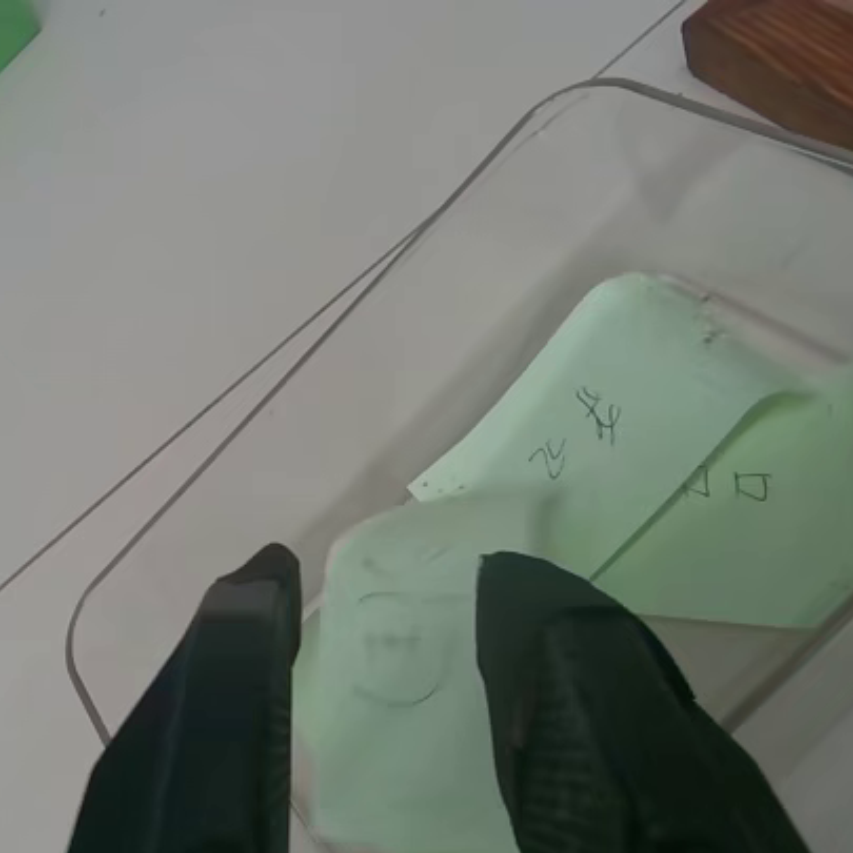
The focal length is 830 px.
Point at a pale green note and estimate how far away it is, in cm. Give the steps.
Pixel: (767, 538)
Edges: (712, 457), (847, 593)
Apparent size = sqrt((847 - 712)^2 + (593 - 457)^2) = 192 px
Actual size ≈ 3.5 cm
Depth = focal length * actual size / apparent size = 830 * 3.5 / 192 = 15.1 cm
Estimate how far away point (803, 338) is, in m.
0.19
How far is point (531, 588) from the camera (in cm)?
8.2
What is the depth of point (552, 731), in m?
0.07
